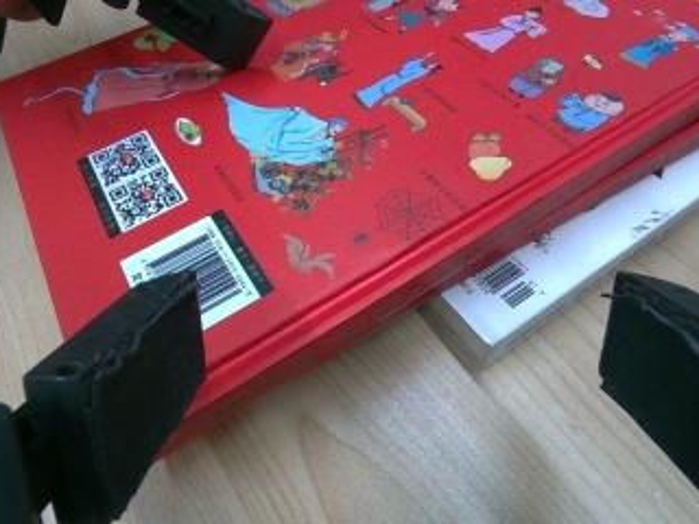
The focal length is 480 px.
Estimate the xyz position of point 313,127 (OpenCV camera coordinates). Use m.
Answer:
(-0.012, -0.044, 0.156)

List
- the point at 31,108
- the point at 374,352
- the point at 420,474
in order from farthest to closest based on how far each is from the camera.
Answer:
the point at 31,108 → the point at 374,352 → the point at 420,474

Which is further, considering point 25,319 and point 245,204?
point 25,319

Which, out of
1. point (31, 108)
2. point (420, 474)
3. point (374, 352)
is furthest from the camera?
point (31, 108)

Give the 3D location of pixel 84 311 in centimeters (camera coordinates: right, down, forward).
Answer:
(-6.2, 1.2, 11.2)

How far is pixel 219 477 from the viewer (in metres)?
0.13

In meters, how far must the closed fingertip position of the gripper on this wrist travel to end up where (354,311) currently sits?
0.01

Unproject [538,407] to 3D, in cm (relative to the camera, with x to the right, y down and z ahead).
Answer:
(5.5, 4.2, 13.5)

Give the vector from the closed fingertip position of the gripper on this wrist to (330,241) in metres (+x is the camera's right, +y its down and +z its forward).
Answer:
(-0.017, -0.012, 0.017)

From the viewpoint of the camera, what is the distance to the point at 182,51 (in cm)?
19.1

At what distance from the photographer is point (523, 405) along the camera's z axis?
0.447ft

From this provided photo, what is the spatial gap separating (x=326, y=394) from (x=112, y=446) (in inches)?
3.35

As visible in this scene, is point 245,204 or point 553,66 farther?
point 553,66

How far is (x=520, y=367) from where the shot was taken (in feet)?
0.47

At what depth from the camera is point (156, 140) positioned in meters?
0.16

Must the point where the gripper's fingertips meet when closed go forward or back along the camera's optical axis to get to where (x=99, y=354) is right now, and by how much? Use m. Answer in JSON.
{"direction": "back", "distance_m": 0.049}

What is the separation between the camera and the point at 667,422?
0.241 ft

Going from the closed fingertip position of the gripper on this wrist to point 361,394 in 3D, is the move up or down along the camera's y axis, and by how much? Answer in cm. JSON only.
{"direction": "down", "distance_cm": 3.3}

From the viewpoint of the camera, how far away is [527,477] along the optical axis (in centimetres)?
12.6

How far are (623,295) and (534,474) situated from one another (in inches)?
2.68

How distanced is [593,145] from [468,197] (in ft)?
0.14

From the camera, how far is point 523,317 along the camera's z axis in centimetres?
13.4

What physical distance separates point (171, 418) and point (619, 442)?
118 mm

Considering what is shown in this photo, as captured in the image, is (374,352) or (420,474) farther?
(374,352)

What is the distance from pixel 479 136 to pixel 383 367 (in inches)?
3.05

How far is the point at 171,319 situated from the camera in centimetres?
7.8

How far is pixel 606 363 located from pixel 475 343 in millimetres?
50
